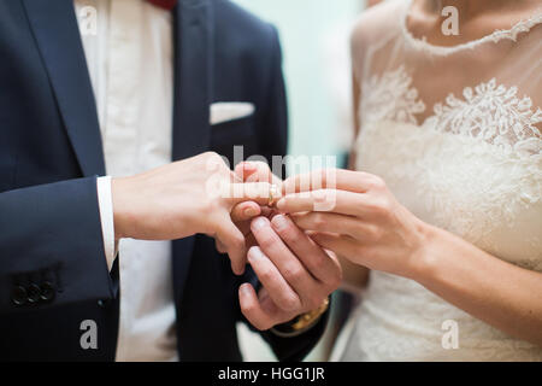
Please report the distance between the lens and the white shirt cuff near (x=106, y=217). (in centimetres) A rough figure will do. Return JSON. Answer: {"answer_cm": 62}
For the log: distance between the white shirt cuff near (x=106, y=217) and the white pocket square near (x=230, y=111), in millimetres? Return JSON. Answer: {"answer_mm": 275}
